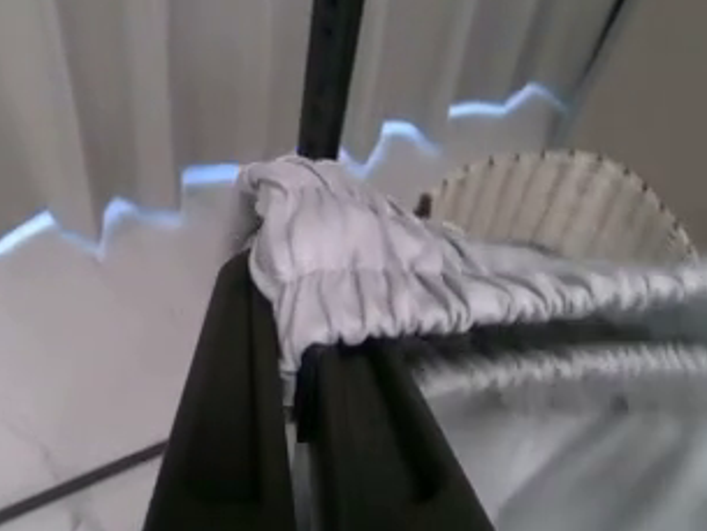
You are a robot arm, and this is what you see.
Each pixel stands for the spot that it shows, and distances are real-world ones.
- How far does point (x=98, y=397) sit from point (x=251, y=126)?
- Around 0.62 metres.
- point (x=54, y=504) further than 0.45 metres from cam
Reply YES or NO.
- YES
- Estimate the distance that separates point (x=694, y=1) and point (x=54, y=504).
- ~1.36 metres
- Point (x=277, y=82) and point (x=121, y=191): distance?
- Best guess: 0.36 metres.
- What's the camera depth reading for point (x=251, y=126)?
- I'd estimate 1.48 metres.
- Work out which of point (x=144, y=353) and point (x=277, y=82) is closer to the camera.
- It's point (x=144, y=353).
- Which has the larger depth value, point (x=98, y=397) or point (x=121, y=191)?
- Point (x=121, y=191) is the more distant one.
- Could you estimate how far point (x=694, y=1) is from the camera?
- Depth: 1.44 metres.
